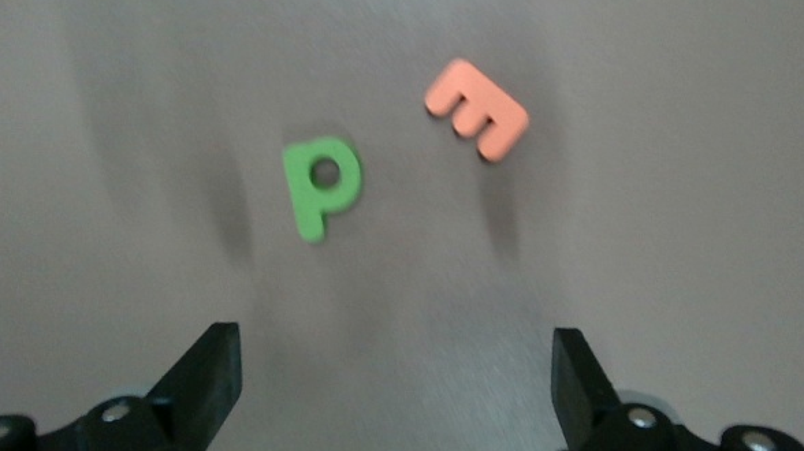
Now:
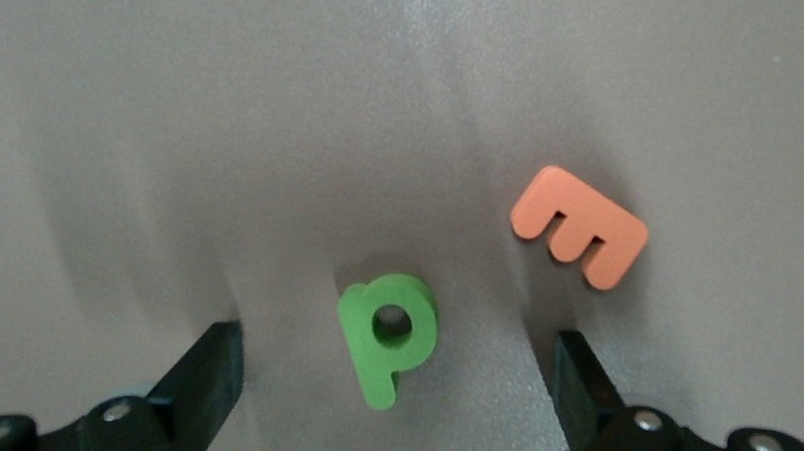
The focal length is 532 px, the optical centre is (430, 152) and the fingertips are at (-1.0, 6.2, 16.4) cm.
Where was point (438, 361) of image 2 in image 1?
[360, 210]
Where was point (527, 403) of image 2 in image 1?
[427, 251]
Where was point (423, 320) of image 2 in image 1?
[350, 171]
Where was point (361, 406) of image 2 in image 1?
[294, 235]
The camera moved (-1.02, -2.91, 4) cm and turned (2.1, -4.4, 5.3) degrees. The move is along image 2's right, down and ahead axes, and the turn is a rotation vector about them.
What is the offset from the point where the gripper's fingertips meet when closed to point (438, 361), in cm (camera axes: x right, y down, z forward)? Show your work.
Match in image 1: (360, 210)
Lens distortion: small
Without the rotation = (360, 210) rotated by (-2.1, 4.4, -5.3) degrees = (407, 234)
Shift in y = 234 − 361 = -127 px
Pixels from centre = 234 − 152 = 82 px
Depth = (focal length × move down − pixels from centre × move ahead) ÷ shift = (532 × (-2.91) − 82 × 4) ÷ (-127) = (-1548.12 − 328) ÷ (-127) = -1876.12 ÷ (-127) = 14.8 cm
Right of the camera = (x − centre x) × depth ÷ focal length = (438 − 430) × 14.8 ÷ 532 = 0.2 cm
Down from the camera = (y − centre y) × depth ÷ focal length = (361 − 152) × 14.8 ÷ 532 = 5.8 cm
Offset = (right, down, depth) − fingertips = (0.2, 5.8, 14.8) − (-1.0, 6.2, 16.4) = (1.2, -0.4, -1.6) cm
Between the fingers? yes
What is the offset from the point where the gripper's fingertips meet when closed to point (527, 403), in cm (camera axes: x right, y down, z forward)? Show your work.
Match in image 1: (427, 251)
Lens distortion: small
Without the rotation = (427, 251) rotated by (-2.1, 4.4, -5.3) degrees = (478, 270)
Shift in y = 270 − 403 = -133 px
Pixels from centre = 270 − 152 = 118 px
Depth = (focal length × move down − pixels from centre × move ahead) ÷ shift = (532 × (-2.91) − 118 × 4) ÷ (-133) = (-1548.12 − 472) ÷ (-133) = -2020.12 ÷ (-133) = 15.2 cm
Right of the camera = (x − centre x) × depth ÷ focal length = (527 − 430) × 15.2 ÷ 532 = 2.8 cm
Down from the camera = (y − centre y) × depth ÷ focal length = (403 − 152) × 15.2 ÷ 532 = 7.2 cm
Offset = (right, down, depth) − fingertips = (2.8, 7.2, 15.2) − (-1.0, 6.2, 16.4) = (3.8, 1.0, -1.2) cm
Between the fingers? maybe
